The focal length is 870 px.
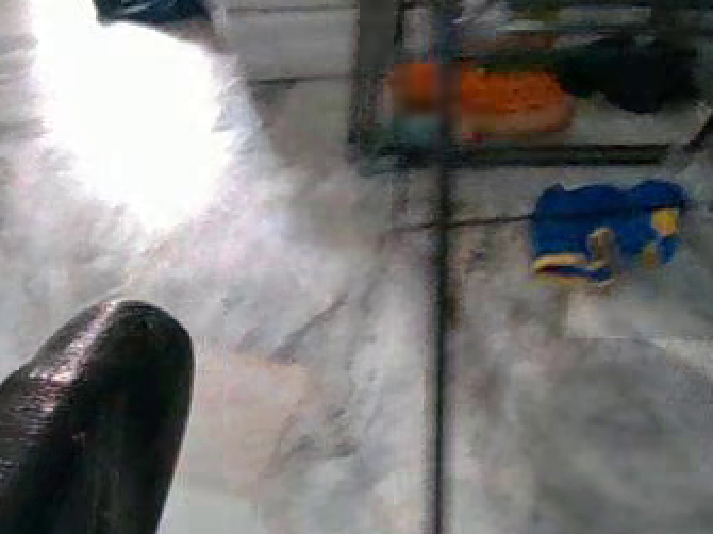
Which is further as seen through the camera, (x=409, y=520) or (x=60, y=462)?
(x=409, y=520)

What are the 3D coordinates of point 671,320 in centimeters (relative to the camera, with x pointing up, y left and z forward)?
(-7.4, -43.1, 116.6)

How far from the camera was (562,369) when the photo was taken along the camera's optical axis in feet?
3.59

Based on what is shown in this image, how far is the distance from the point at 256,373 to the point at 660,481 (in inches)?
19.58

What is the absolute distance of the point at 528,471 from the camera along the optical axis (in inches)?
38.34

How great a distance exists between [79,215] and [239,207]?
0.23 metres

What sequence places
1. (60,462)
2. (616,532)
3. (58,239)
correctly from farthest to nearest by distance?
1. (58,239)
2. (616,532)
3. (60,462)

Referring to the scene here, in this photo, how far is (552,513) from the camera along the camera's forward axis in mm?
930

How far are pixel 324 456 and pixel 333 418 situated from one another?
0.182 feet

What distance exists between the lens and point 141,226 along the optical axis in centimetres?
129.3

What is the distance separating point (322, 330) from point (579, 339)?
0.34m

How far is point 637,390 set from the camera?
1.07 m

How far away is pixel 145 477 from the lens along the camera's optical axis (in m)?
0.09

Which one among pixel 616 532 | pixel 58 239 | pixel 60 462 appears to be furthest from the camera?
pixel 58 239

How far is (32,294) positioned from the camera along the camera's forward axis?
1.18 meters

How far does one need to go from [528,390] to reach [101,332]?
1.02 meters

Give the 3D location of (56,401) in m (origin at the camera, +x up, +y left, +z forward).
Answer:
(-0.011, 0.025, 0.074)

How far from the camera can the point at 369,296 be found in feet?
3.90

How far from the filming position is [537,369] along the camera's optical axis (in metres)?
1.09

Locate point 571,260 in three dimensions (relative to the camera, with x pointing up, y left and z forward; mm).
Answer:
(8, -304, 1220)

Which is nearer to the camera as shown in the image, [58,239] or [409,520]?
[409,520]

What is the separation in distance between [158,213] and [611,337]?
68.1cm

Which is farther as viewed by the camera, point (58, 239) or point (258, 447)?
point (58, 239)
